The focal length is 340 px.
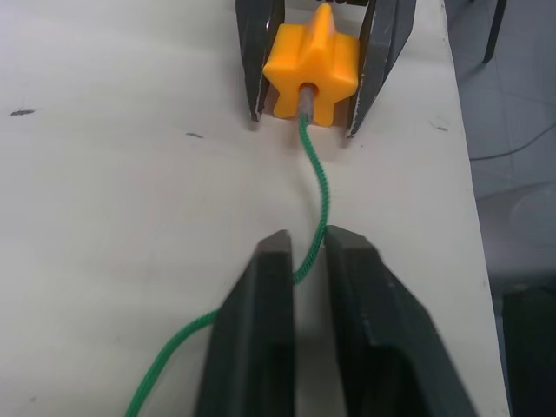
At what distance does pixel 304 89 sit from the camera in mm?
118

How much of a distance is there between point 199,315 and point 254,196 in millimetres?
41

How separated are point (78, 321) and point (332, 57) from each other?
0.359 feet

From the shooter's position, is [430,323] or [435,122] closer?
[430,323]

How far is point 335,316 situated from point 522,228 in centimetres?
26.9

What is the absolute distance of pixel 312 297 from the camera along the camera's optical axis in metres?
0.096

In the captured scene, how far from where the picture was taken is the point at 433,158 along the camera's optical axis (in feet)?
0.416

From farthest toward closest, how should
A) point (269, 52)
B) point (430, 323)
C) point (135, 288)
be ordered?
1. point (269, 52)
2. point (135, 288)
3. point (430, 323)

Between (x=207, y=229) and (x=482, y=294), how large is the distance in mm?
86

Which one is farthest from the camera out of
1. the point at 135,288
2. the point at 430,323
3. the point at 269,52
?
the point at 269,52

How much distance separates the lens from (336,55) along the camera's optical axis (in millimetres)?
116

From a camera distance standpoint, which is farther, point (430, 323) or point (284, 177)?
point (284, 177)

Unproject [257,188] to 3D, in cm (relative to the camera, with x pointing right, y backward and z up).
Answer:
(-0.7, -11.4, 0.6)

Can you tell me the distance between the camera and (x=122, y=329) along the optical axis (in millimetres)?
90

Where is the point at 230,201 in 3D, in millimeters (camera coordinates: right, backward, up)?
(-15, -111, 2)

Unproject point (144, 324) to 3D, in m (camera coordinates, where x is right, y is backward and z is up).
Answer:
(-0.036, -0.091, -0.032)

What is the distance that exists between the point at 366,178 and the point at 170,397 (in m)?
0.088

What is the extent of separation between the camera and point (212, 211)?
0.109 m

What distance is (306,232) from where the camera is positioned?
0.106m

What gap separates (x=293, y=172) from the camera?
0.119 metres

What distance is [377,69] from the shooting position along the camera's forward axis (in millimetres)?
113

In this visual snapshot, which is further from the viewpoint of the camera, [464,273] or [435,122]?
[435,122]
